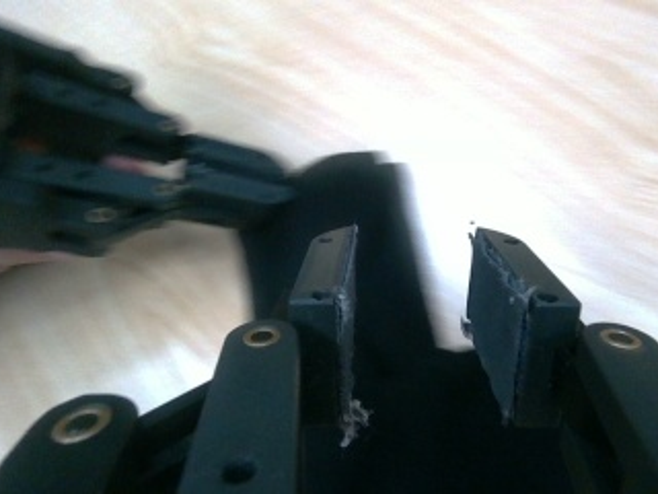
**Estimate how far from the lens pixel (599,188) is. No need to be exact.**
17 cm.

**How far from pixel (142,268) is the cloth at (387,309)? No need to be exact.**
11 cm.

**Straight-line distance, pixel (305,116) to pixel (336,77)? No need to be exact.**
3 cm.

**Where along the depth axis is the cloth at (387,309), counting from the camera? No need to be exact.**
17 cm.

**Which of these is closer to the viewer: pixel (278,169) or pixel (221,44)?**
Pixel (278,169).

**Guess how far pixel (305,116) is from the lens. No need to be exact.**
23 cm.

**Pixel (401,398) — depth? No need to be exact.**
15 cm.

